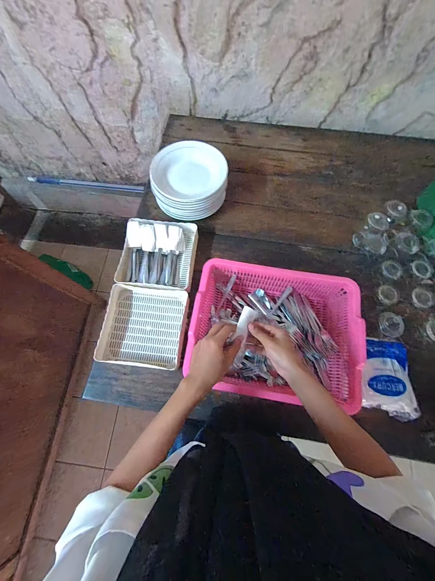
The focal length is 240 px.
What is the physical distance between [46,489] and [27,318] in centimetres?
76.3

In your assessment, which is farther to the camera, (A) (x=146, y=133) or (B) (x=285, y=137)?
(A) (x=146, y=133)

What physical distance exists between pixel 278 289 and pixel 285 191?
1.255 feet

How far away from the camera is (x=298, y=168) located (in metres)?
0.849

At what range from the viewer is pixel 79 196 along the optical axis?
1.538 m

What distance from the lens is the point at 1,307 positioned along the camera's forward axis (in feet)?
2.544

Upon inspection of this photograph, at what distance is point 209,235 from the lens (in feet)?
2.519

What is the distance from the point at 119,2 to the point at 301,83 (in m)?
0.612

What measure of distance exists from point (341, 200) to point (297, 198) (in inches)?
5.55

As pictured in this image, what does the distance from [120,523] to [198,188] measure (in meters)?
0.726

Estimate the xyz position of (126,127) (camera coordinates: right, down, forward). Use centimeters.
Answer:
(-42.8, -76.4, 110.7)

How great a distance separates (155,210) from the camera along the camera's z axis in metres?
0.798

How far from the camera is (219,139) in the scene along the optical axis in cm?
89.8

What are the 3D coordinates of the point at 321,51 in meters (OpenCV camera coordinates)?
(0.324, -0.744, 0.746)

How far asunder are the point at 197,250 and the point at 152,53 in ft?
2.321

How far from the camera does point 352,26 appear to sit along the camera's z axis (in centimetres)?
66.8

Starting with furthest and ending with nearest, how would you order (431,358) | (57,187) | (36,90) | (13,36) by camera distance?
(57,187), (36,90), (13,36), (431,358)

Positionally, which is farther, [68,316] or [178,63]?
[68,316]

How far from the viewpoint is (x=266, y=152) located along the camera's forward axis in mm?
887

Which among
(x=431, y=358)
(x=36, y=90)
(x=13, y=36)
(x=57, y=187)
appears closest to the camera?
(x=431, y=358)

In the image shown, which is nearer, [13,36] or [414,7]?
[414,7]

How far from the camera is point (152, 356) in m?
0.641

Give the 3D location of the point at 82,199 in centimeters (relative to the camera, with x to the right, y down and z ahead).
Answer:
(-89.7, -60.4, 155.6)
